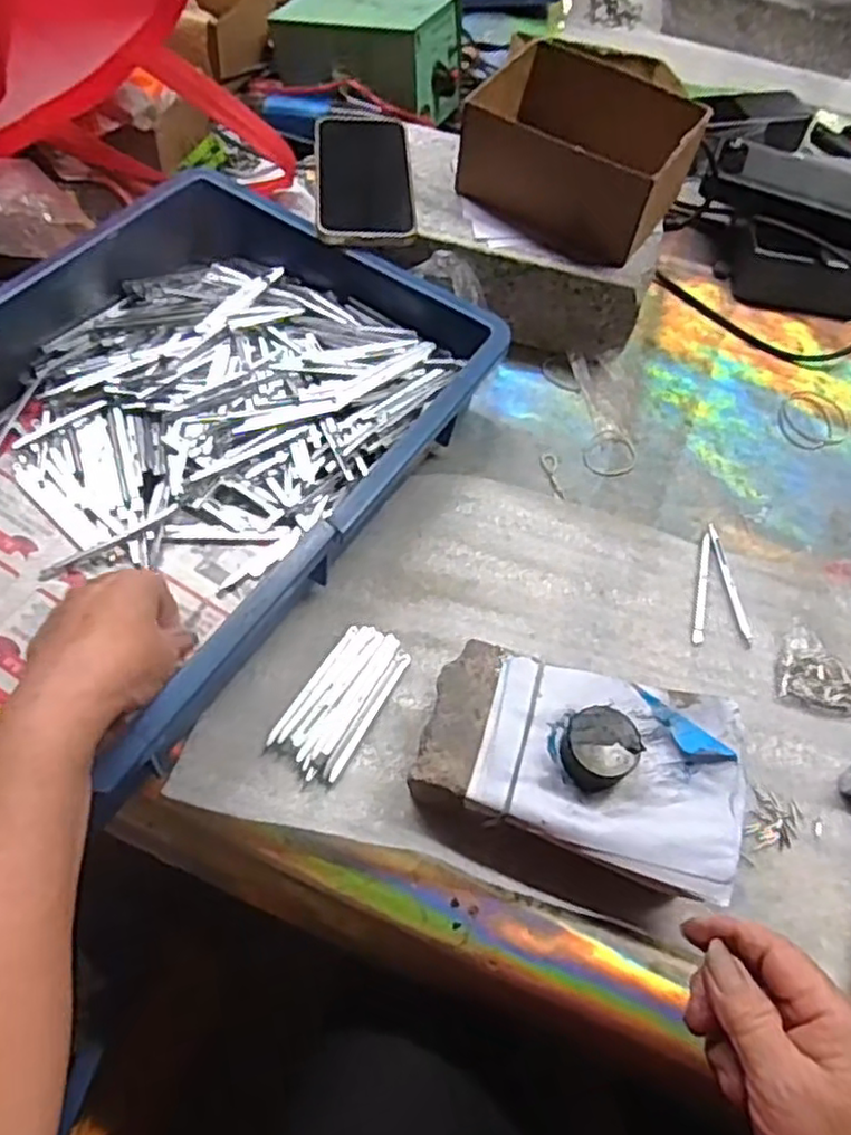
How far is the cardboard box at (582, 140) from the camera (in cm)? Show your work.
Edges: (467, 98), (674, 200)
Real size: about 17.4 cm
Size in pixels = sqrt((674 - 467)^2 + (200 - 98)^2) = 231 px
Focal length: about 780 px
Distance from the camera = focal length * real size / size in pixels = 780 * 17.4 / 231 = 58.8 cm
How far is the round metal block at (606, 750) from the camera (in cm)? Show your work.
Edges: (599, 705), (599, 793)
Real size: about 4.6 cm
Size in pixels = 793 - 705 = 88 px
Distance from the camera = focal length * real size / size in pixels = 780 * 4.6 / 88 = 40.8 cm
